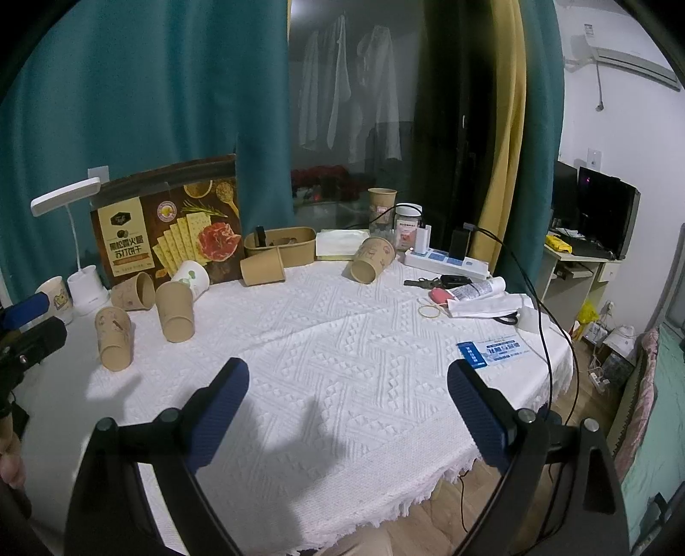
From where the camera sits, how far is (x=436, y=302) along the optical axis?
464 mm

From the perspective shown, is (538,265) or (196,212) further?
(538,265)

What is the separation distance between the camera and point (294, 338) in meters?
0.39

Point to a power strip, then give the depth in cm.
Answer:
(445,261), 55.8 cm

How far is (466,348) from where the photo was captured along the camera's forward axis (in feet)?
1.18

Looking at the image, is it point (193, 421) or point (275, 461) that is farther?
point (275, 461)

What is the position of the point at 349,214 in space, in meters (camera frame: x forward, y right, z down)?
(1.039, 0.014, -0.294)

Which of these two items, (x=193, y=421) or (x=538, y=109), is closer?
(x=193, y=421)

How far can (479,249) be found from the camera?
2.985ft

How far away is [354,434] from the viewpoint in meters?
0.25

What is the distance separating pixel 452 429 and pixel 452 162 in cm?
109.3

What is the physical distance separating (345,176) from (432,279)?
68.9 cm

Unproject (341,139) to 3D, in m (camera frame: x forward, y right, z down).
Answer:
(1.034, -0.020, -0.653)

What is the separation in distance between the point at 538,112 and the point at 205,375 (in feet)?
3.93

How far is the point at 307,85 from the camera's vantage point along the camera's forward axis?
0.84 m

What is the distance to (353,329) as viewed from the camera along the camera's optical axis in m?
0.40

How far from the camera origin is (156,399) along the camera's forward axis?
25.8cm

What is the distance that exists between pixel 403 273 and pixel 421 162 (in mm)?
874
